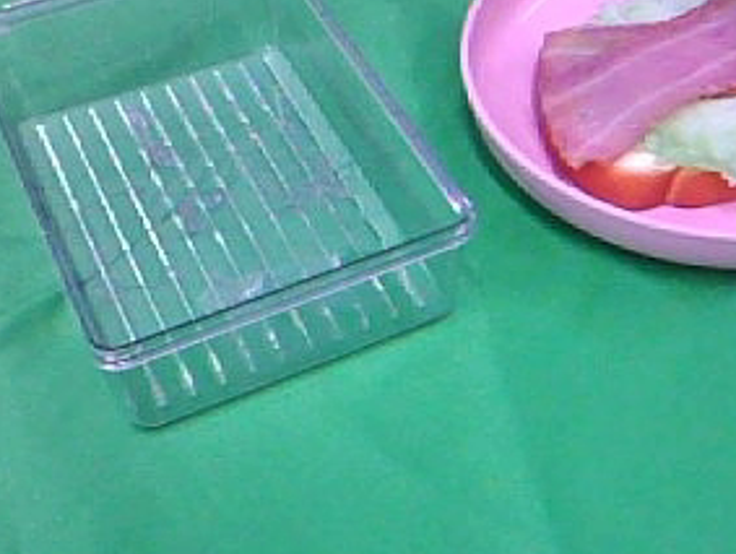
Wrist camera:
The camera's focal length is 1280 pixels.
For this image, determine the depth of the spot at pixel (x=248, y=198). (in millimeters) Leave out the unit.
507
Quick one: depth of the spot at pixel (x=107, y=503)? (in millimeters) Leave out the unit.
417
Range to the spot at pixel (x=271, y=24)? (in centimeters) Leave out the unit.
55.8
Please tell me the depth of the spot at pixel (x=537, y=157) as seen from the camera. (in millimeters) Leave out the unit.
502
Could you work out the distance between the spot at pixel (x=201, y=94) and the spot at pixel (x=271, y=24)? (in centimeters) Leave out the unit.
4.4
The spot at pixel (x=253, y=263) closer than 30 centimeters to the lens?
No
